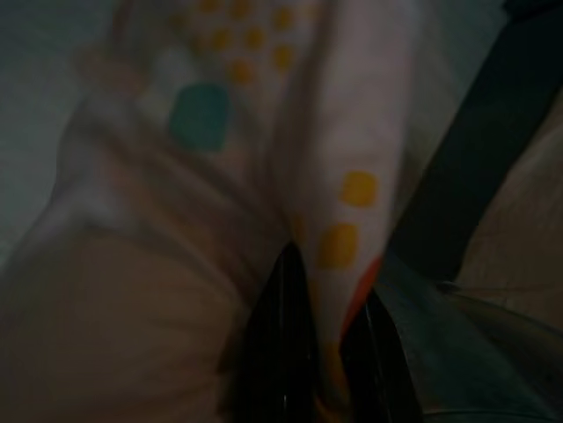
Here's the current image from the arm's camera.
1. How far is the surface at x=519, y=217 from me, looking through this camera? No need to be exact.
Close to 51 centimeters.
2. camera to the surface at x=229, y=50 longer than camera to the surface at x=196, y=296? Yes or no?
yes
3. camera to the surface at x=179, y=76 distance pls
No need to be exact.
Its depth is about 13 centimeters.
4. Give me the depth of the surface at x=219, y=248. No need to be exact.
Roughly 11 centimeters from the viewpoint.
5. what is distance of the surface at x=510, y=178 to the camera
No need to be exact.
54 centimeters or so.
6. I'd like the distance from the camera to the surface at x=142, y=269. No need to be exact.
About 10 centimeters.
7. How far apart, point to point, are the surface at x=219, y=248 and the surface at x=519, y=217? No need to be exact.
Around 53 centimeters, point to point.
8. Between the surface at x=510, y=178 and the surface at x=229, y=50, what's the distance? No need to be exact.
approx 56 centimeters
